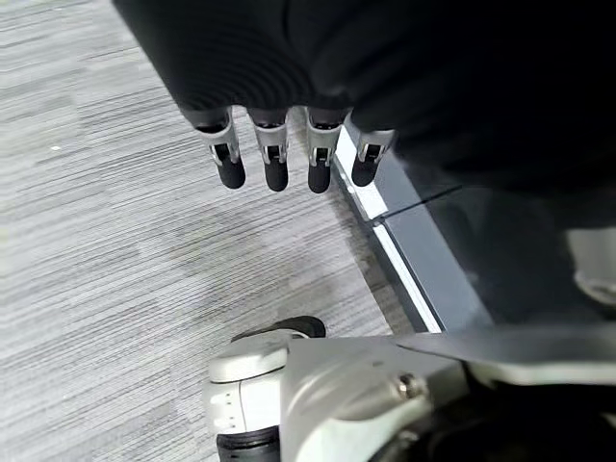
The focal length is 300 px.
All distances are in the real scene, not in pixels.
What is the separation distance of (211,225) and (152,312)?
208mm

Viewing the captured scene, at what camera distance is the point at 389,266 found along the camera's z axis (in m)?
0.533

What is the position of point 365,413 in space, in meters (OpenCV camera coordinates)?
(0.021, 0.069, 0.127)

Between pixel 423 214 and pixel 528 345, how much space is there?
433 millimetres

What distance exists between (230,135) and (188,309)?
0.557 m

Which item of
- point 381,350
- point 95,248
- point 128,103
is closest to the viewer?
point 381,350

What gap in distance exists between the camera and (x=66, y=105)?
0.694 metres

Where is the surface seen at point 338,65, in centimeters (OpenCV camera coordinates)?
(0.6, -4.2, 6.9)

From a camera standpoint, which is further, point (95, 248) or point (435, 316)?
point (95, 248)

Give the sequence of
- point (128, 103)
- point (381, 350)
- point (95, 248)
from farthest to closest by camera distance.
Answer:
1. point (128, 103)
2. point (95, 248)
3. point (381, 350)

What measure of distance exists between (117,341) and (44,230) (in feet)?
0.901

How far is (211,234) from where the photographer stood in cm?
65.4

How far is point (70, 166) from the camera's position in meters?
0.654

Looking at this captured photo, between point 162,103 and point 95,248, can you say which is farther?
point 162,103

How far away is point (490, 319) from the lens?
1.693 ft

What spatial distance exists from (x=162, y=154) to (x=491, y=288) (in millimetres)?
733

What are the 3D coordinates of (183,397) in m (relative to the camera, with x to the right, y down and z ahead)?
(-0.243, 0.276, 0.564)

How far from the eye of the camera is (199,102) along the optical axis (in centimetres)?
8.6

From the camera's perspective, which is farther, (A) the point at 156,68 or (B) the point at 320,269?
(B) the point at 320,269

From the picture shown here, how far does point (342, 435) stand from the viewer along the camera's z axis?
4.89 inches

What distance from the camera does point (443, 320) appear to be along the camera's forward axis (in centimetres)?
50.0

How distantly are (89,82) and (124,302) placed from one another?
0.542 metres

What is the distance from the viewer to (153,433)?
0.543 m
